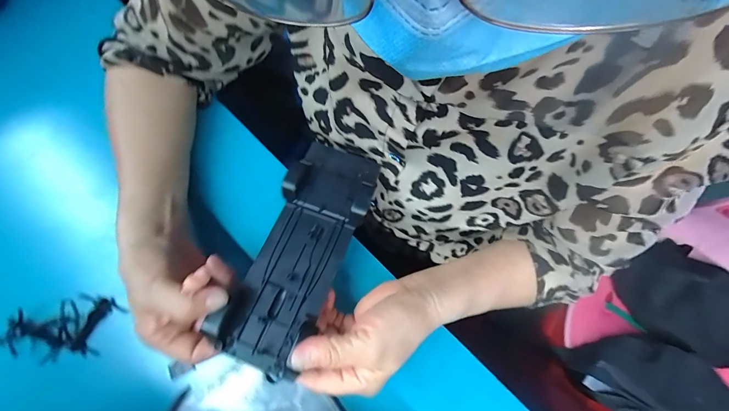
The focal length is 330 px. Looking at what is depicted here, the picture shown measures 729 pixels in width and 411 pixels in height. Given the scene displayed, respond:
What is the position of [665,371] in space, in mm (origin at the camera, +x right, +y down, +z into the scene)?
(449, 247, 496)

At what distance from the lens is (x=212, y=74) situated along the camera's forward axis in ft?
1.112

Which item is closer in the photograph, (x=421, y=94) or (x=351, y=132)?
(x=421, y=94)

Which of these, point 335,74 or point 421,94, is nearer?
point 421,94

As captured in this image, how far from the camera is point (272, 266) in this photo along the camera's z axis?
0.921ft

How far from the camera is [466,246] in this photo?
444mm

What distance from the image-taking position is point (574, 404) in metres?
0.531

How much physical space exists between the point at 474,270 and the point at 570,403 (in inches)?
16.46

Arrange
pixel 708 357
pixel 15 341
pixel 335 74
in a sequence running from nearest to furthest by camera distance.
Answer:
1. pixel 335 74
2. pixel 15 341
3. pixel 708 357

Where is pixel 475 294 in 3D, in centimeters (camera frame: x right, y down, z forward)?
(9.3, 7.4, 27.8)

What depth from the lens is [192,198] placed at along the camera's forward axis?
329mm

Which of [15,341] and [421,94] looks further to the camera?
[15,341]

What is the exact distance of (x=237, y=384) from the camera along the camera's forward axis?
301 mm

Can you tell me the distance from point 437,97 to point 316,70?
12.0 centimetres

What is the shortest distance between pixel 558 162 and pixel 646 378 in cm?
46.6

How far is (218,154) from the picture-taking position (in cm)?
36.1

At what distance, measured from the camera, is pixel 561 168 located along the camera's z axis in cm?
24.6

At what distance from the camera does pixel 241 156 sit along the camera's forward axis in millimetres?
383

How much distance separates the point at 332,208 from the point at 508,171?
149 mm

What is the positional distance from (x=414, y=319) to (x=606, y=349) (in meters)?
0.456

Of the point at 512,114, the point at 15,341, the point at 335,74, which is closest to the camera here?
the point at 512,114

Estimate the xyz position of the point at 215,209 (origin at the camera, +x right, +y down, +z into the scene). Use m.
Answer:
(-0.155, 0.004, 0.347)

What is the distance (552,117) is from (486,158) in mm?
54
